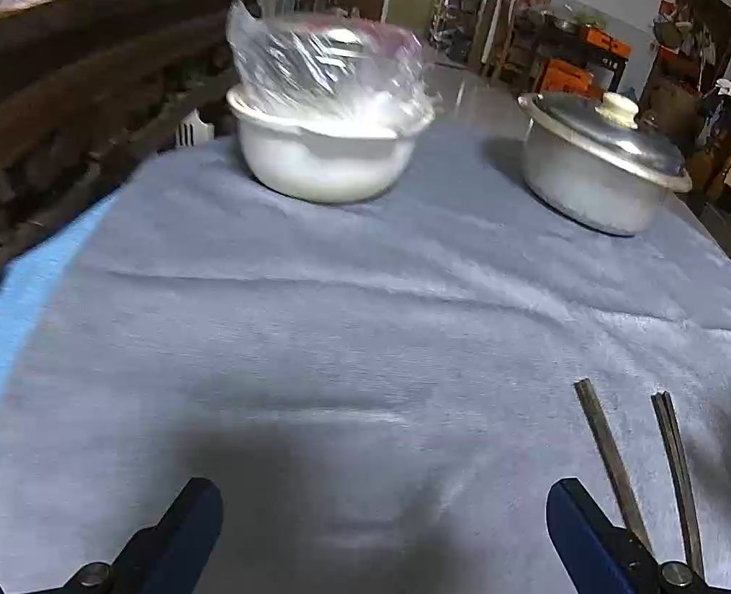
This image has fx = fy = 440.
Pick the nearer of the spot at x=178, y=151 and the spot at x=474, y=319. the spot at x=474, y=319
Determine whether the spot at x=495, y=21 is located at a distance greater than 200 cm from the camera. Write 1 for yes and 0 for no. 1
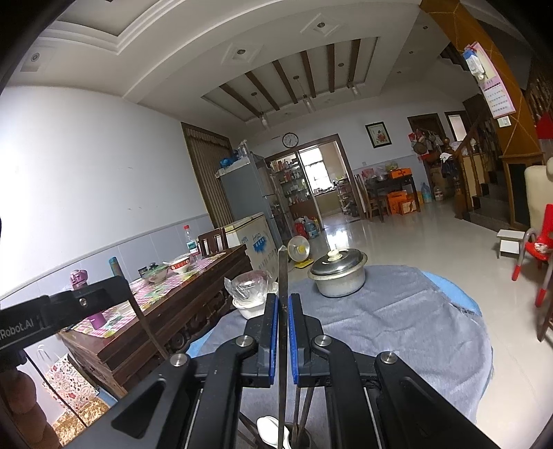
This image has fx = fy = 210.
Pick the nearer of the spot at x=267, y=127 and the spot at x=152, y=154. the spot at x=152, y=154
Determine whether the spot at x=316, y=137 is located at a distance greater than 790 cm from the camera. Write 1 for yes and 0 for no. 0
